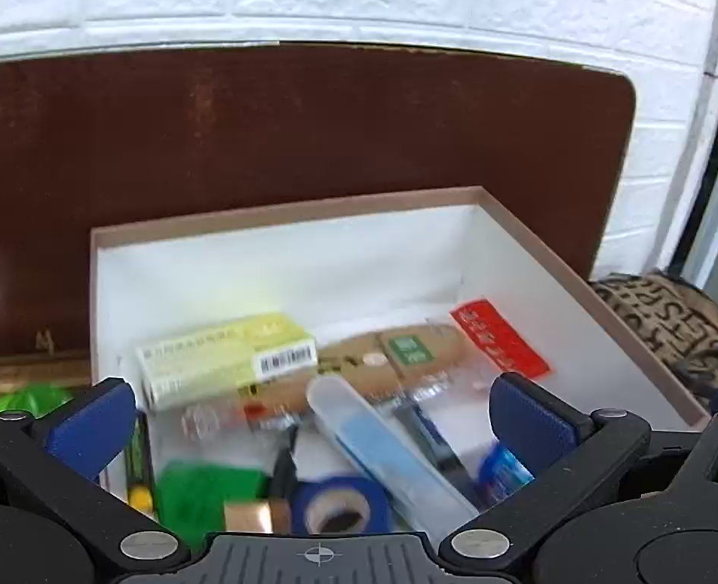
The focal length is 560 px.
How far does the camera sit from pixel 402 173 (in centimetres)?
42.4

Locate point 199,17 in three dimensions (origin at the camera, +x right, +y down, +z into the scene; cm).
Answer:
(-10.3, -18.0, 32.9)

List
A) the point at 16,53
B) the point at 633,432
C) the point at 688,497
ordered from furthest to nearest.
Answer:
the point at 16,53
the point at 633,432
the point at 688,497

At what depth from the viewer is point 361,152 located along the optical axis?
0.399 metres

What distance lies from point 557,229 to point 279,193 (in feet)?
0.940

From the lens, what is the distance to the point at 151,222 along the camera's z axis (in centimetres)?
35.1

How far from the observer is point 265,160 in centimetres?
37.3

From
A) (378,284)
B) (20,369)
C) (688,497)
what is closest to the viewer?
(688,497)

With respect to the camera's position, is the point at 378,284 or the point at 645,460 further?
the point at 378,284

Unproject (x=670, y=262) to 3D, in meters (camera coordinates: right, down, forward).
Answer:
(0.462, -0.035, 0.745)

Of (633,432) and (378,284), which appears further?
(378,284)

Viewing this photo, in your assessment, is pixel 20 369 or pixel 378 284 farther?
pixel 378 284

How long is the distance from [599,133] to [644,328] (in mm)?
197

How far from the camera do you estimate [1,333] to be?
358 mm

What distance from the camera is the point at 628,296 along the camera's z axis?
561 mm

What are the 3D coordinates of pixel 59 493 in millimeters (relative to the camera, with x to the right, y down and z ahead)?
(-42, 29, 68)

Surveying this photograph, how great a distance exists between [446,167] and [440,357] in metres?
0.150

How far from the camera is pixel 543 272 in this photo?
1.276ft

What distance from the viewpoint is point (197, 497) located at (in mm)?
300

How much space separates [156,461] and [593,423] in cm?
29.1

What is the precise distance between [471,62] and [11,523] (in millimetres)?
412

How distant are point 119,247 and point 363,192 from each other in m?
0.182

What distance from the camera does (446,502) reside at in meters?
0.328
